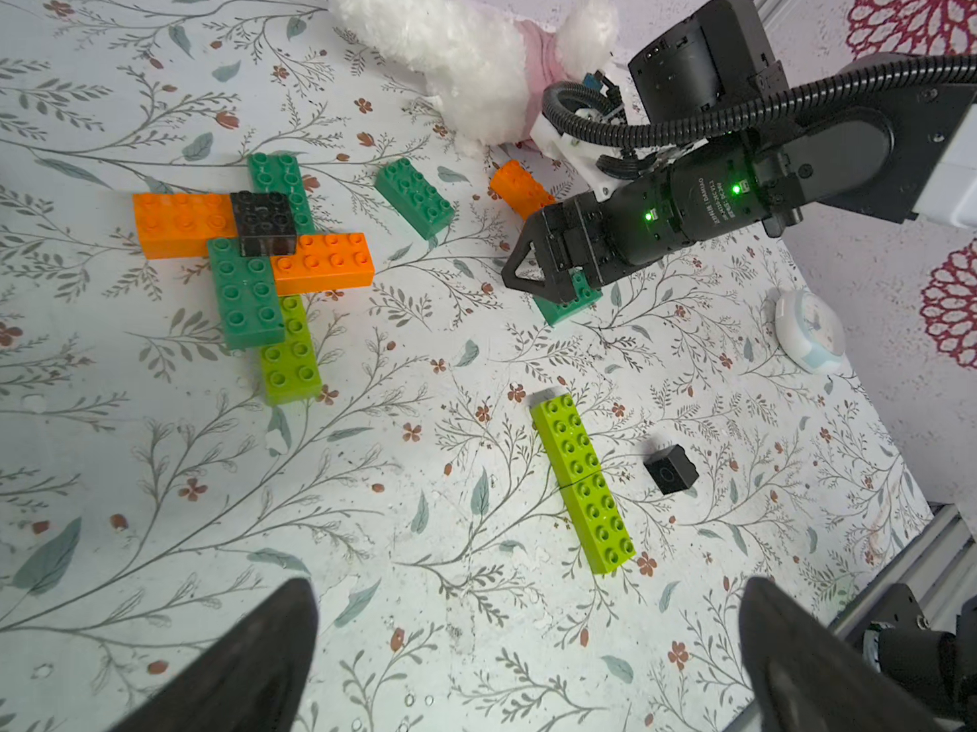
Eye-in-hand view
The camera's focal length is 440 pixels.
Query: From the wrist cam's point of view, where is the plush toy relative to the gripper's aim, horizontally and vertically (centimeters)?
Result: left: 3.9, then up: 12.3
Query: Going 10 cm along the direction the fingers point: short of the black square at (263, 210) still?
Result: Yes.
Query: Could you tell me how far to the left or right the short lime brick at (558, 422) is from the fingers (centimeters)?
Result: right: 1.9
